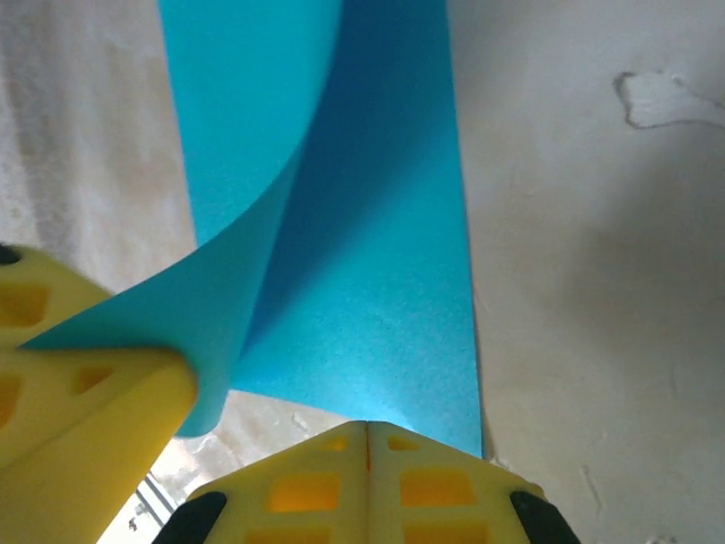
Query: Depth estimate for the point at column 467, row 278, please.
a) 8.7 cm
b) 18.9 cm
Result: a
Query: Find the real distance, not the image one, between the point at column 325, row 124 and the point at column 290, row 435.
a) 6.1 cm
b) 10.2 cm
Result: b
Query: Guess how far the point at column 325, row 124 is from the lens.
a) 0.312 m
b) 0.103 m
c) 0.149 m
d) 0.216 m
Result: b
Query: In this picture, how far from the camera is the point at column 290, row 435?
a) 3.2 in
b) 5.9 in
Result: b
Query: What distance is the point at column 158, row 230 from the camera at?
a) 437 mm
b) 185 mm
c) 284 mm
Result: b
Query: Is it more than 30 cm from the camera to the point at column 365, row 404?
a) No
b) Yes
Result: a
